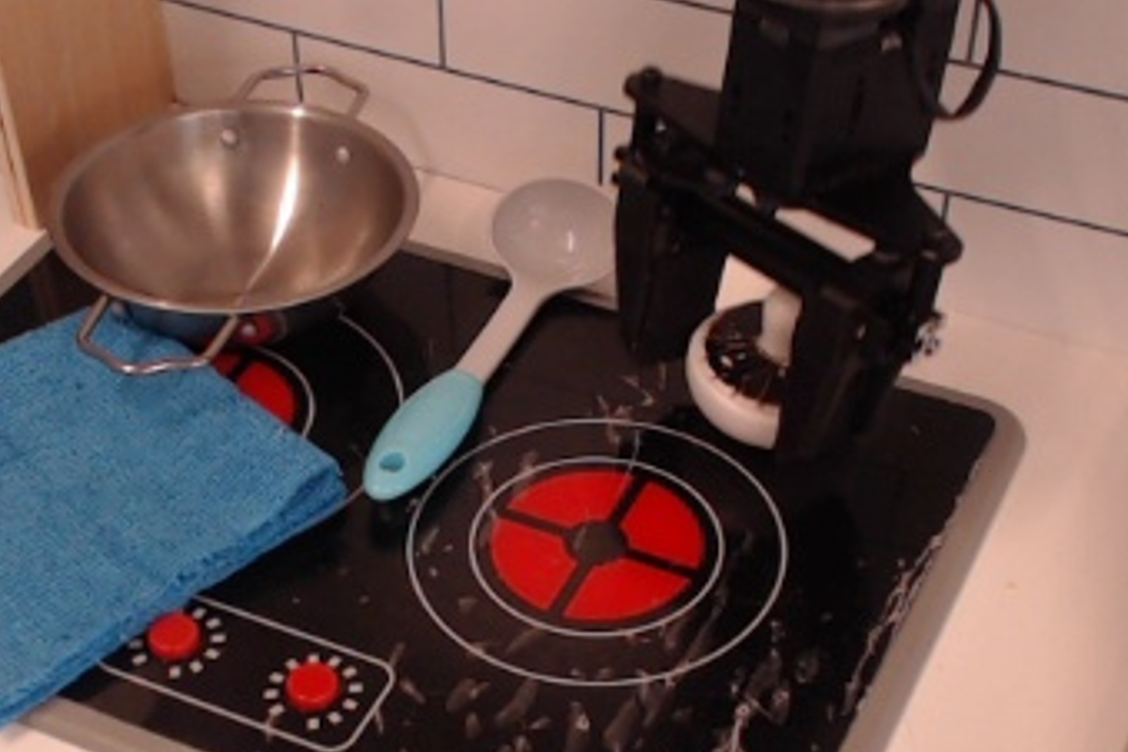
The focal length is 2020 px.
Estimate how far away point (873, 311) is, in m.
0.45
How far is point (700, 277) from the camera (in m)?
0.51
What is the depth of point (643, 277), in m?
0.50
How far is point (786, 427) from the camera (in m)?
0.47
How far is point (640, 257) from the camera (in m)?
0.49
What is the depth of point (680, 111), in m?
0.48
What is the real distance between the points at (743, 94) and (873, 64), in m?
0.03
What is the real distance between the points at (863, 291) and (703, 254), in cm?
7.2
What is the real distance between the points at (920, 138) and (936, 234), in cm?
4.4
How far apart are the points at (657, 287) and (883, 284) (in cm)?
7.3
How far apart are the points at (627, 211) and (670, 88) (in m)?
0.03
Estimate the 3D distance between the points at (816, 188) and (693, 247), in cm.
6.1
